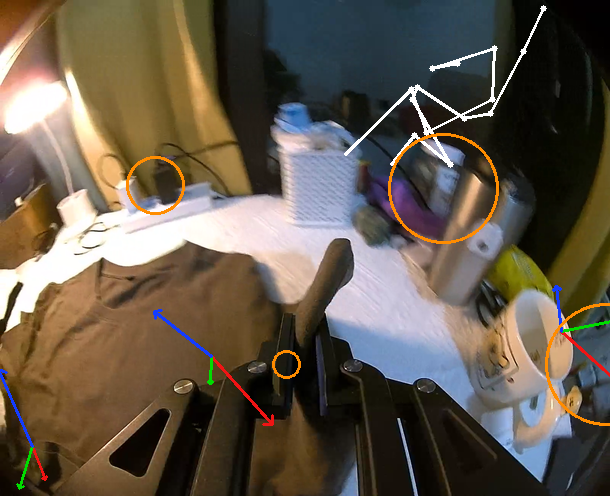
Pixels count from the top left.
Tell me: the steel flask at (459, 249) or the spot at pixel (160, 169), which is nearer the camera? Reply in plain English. When the steel flask at (459, 249) and the spot at pixel (160, 169) are compared by distance to the camera, the closer is the steel flask at (459, 249).
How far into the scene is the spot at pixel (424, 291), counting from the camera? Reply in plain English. Seen from the camera, the spot at pixel (424, 291) lies at a depth of 25.0 centimetres.
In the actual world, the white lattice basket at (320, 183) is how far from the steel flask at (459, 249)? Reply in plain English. In the real scene, the white lattice basket at (320, 183) and the steel flask at (459, 249) are separated by 18.8 centimetres, point to point.
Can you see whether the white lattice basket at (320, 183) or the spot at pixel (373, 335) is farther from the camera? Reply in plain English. Comparing the white lattice basket at (320, 183) with the spot at pixel (373, 335), the object at greater depth is the white lattice basket at (320, 183).
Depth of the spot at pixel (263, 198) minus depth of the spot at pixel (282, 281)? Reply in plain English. The spot at pixel (263, 198) is farther from the camera than the spot at pixel (282, 281) by 14.0 centimetres.
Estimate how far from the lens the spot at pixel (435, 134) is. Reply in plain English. The spot at pixel (435, 134) sits 39.2 centimetres from the camera.
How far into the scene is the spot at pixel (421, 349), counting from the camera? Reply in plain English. The z-distance from the camera to the spot at pixel (421, 349) is 19.8 centimetres.
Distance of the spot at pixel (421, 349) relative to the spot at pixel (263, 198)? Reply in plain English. Straight-line distance, the spot at pixel (263, 198) to the spot at pixel (421, 349): 34.4 centimetres.
